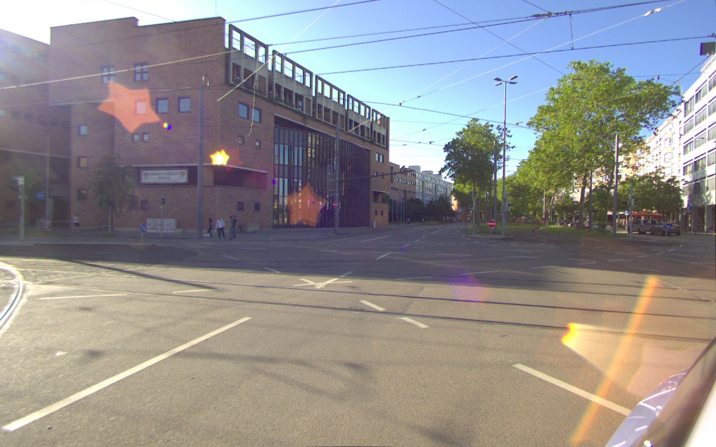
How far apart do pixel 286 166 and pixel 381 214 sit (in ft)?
89.4

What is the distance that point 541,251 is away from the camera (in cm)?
1769

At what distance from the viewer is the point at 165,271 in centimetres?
991

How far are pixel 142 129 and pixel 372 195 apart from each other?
43484 mm

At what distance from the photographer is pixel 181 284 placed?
26.2ft

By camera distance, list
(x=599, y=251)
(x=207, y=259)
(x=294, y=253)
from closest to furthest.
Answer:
(x=207, y=259) < (x=294, y=253) < (x=599, y=251)

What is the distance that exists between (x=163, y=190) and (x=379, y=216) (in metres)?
37.9

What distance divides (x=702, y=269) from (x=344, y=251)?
39.3ft

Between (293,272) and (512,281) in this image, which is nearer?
(512,281)

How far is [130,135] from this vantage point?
3775 cm

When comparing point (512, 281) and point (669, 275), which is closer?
point (512, 281)

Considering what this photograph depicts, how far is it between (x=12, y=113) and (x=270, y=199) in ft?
106

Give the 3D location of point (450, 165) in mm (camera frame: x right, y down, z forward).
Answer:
(14200, -7567, 54227)

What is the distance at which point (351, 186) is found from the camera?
51561 millimetres

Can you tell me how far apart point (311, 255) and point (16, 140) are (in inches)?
1842

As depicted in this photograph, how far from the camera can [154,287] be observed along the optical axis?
7668mm

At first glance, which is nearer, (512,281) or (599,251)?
(512,281)

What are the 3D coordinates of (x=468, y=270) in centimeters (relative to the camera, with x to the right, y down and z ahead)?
(330, 144, 1065)

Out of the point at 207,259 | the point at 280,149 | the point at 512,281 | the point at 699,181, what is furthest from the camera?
the point at 699,181

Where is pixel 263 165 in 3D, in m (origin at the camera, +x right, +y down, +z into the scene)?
(-9.86, -5.71, 40.90)

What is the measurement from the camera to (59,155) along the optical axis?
46.2 meters

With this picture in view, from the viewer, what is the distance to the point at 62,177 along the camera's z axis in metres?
46.7

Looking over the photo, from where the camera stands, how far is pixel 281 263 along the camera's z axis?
11.8 metres
